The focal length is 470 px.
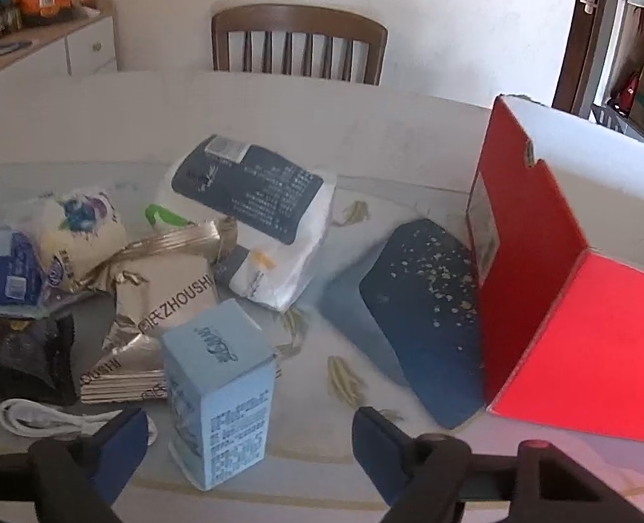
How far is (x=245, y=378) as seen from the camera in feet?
0.477

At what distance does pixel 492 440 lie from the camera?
0.712ft

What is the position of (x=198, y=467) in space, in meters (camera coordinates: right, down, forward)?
(-0.048, 0.081, 0.167)

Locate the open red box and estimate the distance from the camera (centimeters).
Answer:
[629,310], 17.0 centimeters

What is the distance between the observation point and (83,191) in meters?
0.270

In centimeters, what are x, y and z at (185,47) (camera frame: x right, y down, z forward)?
(-36.5, -61.8, 119.6)

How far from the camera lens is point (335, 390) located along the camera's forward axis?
23.2 centimetres

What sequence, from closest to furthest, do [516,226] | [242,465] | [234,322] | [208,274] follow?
[234,322] → [242,465] → [208,274] → [516,226]

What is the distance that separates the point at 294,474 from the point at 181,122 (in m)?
0.407

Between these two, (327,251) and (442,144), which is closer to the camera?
(327,251)

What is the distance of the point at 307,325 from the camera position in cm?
26.6

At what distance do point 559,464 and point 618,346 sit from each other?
13.7 centimetres

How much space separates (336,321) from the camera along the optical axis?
0.271 metres

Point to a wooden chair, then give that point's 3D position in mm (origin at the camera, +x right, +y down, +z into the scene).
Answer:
[300,19], at (-36, -632, 1109)

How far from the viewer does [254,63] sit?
3.982 feet

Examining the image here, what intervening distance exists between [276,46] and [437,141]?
0.859 meters

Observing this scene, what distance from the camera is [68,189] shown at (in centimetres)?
35.7

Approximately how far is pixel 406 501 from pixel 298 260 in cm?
20.0

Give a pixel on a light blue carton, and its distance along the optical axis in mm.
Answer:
[223,399], 144 mm

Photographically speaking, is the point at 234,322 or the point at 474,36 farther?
the point at 474,36

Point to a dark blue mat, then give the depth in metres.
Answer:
[421, 317], 0.284 metres
